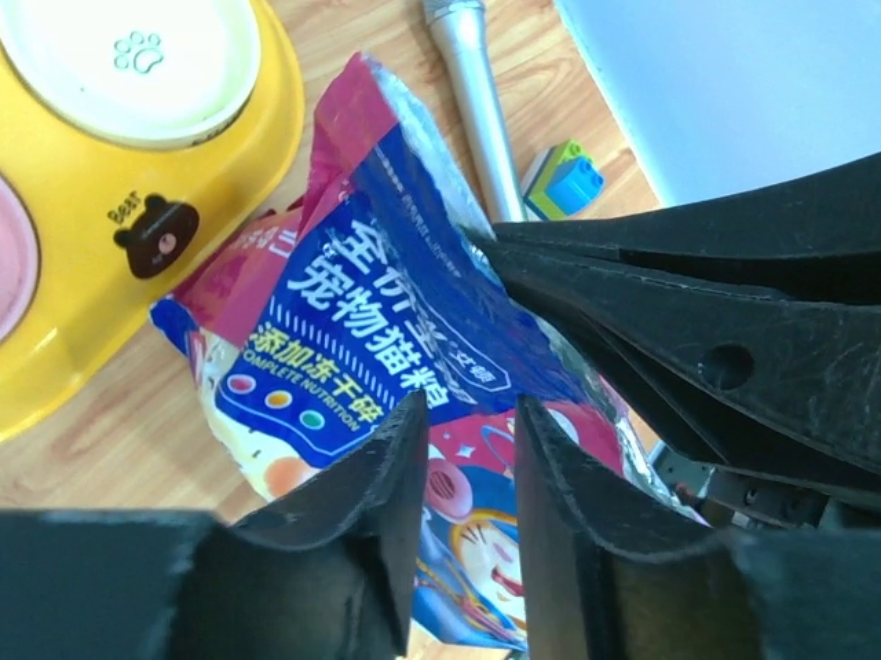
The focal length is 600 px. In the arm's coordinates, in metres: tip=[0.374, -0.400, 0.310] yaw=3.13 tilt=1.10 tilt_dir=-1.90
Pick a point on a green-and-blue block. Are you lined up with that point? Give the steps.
Green-and-blue block: pixel (560, 182)
Going straight down, the gripper lands at: (470, 405)
Error right in the picture ≈ 0.222 m
Error up in the picture ≈ 0.182 m
Picture right, in the arm's axes = (cos(yaw), sin(yaw)) = (cos(3.13), sin(3.13)) = (-1.000, 0.012)
Picture up, in the arm's axes = (-sin(yaw), cos(yaw)) = (-0.012, -1.000)
Move = error right × picture right + error up × picture up = 0.222 × (-1.000, 0.012) + 0.182 × (-0.012, -1.000) = (-0.224, -0.179) m
New position = tip + move = (0.374, -0.400) + (-0.224, -0.179) = (0.150, -0.579) m
Distance to move = √((-0.224)² + (-0.179)²) = 0.287 m
Lined up (within 0.02 m)? 0.287 ≥ 0.02, so no
